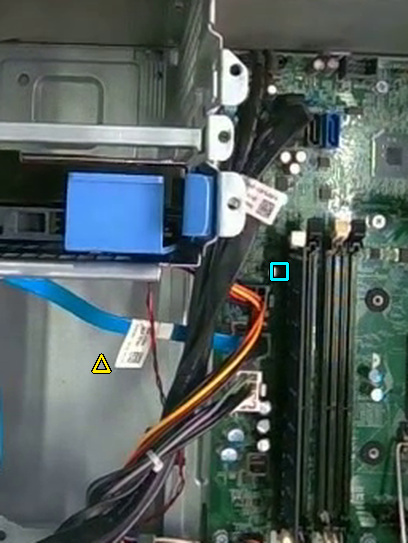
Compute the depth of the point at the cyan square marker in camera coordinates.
0.316 m.
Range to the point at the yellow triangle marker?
0.335 m.
